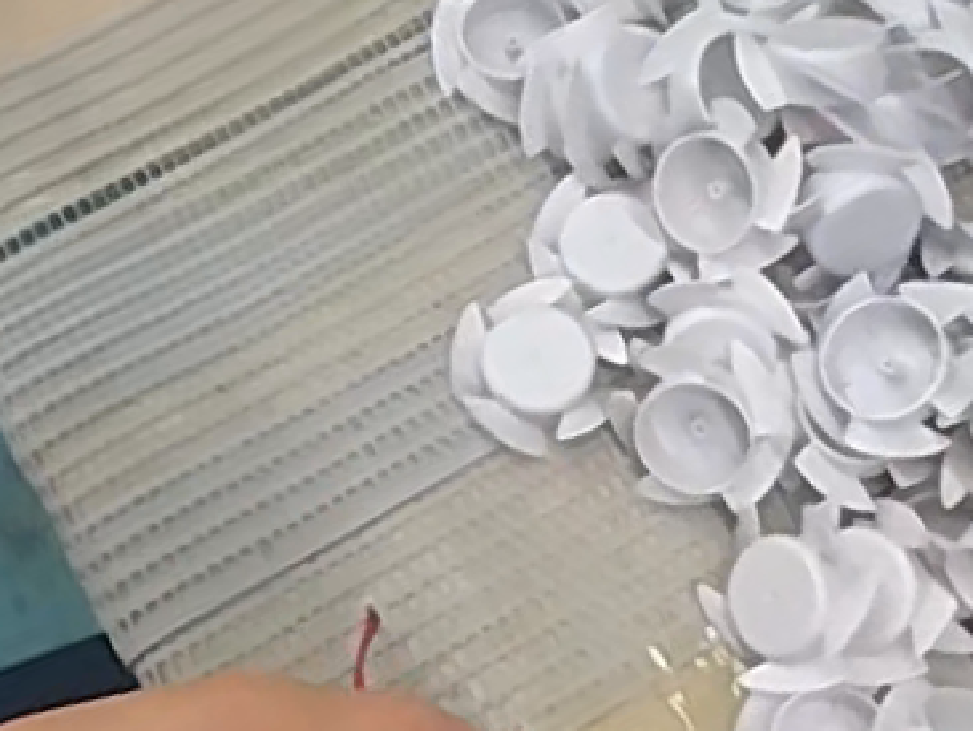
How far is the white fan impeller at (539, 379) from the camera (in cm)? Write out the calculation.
Edges: (533, 279), (533, 458)
True size ≈ 4.3 cm
Size in the image = 458 - 279 = 179 px
Focal length ≈ 1500 px
Depth = focal length * true size / size in the image = 1500 * 4.3 / 179 = 36.0 cm
